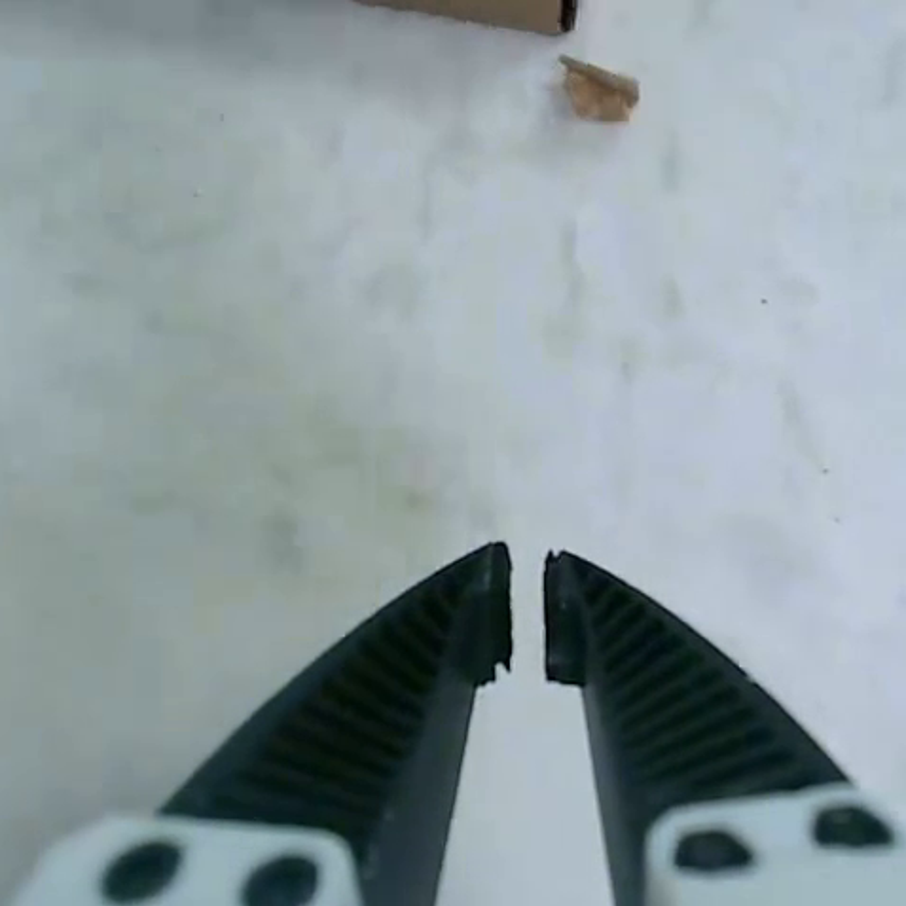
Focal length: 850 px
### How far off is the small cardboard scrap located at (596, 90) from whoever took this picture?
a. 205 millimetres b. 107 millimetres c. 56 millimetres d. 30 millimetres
a

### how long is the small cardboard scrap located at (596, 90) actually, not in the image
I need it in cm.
1.8 centimetres

